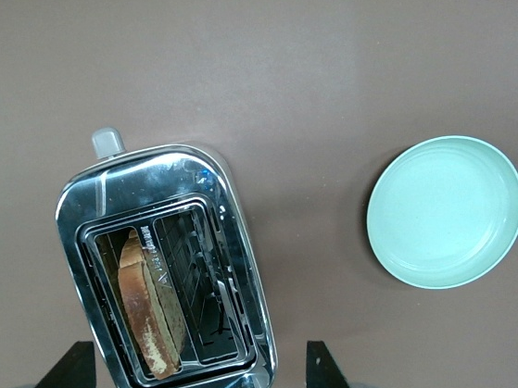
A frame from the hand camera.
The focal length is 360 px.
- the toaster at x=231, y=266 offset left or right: right by 1.6 centimetres
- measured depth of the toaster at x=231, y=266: 30.2 centimetres
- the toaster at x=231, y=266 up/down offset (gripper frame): up by 0.6 centimetres
